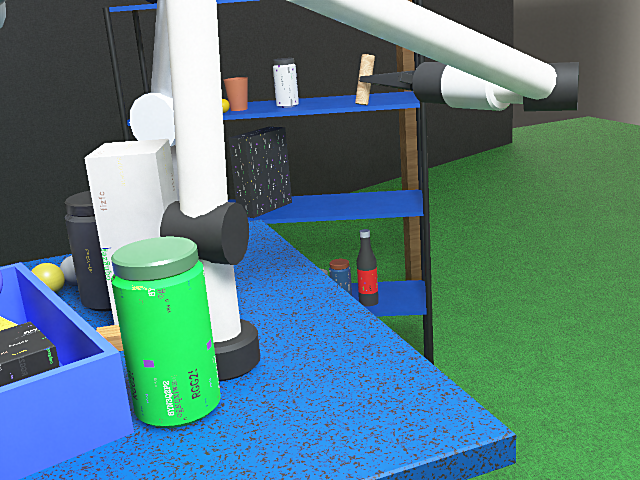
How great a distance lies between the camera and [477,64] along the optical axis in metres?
0.80

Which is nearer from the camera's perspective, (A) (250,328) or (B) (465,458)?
(B) (465,458)

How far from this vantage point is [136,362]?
598mm

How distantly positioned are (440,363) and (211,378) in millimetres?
1970

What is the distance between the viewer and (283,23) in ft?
13.48

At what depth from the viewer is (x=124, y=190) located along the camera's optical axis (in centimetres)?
74.6

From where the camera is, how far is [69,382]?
573 mm

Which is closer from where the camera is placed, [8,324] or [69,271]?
[8,324]

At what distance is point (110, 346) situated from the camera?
60.3 cm

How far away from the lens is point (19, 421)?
1.824 ft

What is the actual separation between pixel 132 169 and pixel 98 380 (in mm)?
238

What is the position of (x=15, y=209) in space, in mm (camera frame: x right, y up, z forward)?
(-1382, 138, 3344)

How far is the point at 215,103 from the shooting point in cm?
64.0

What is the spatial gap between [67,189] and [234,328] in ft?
9.92

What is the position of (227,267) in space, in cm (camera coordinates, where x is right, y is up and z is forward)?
(-8.5, -2.5, 67.3)

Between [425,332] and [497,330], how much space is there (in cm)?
40.4
